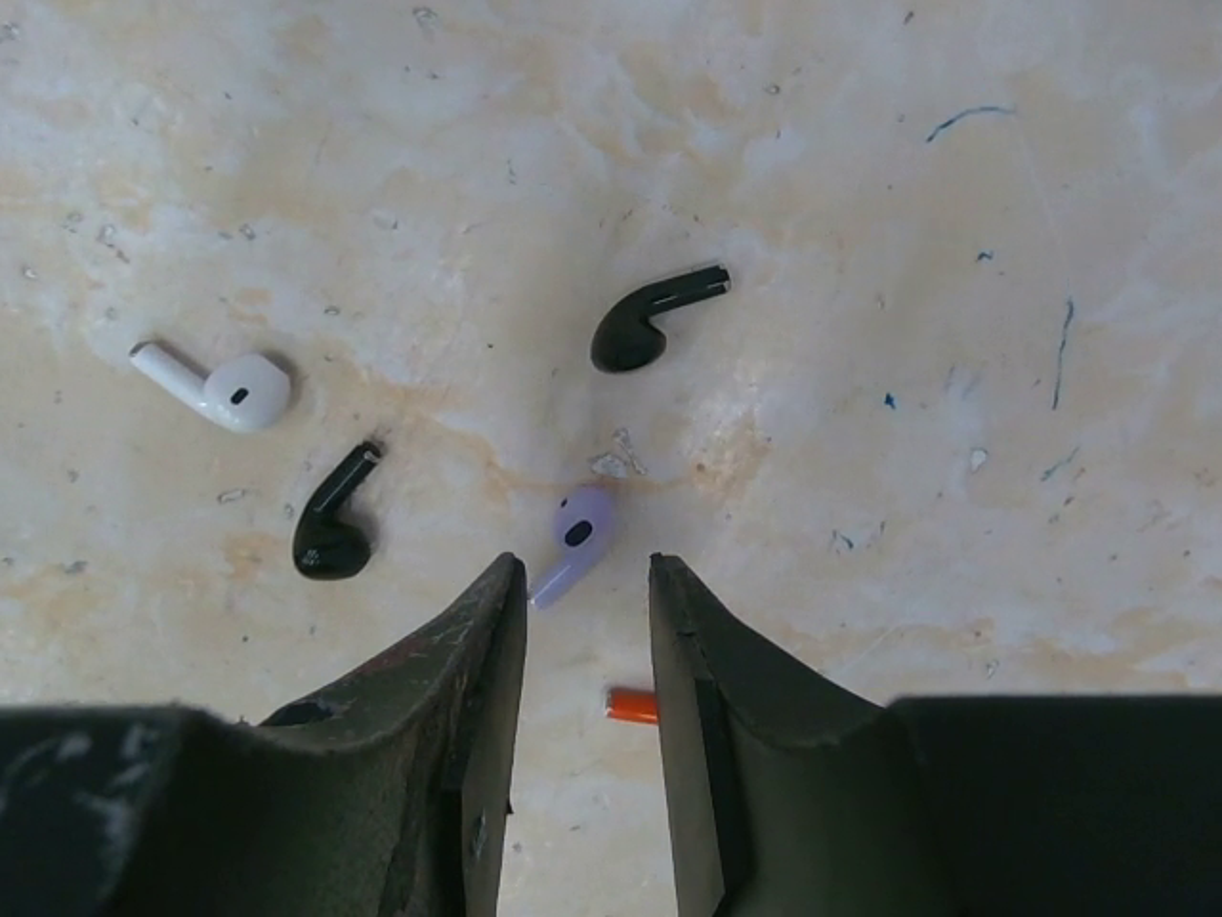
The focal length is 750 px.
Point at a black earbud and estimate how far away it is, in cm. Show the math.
Pixel: (625, 344)
Endpoints: (598, 369), (701, 269)
Apparent span = √((701 − 598)² + (369 − 269)²) = 144 px
Real span ≈ 2.9 cm
Distance from the camera = focal length × real span / apparent span = 750 × 2.9 / 144 = 15.1 cm
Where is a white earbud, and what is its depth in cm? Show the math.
Pixel: (243, 396)
Endpoints: (158, 383), (289, 397)
Apparent span = √((289 − 158)² + (397 − 383)²) = 132 px
Real span ≈ 2.8 cm
Distance from the camera = focal length × real span / apparent span = 750 × 2.8 / 132 = 15.9 cm
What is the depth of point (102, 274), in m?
0.153
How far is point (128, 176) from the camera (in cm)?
14.7
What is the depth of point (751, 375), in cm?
16.3
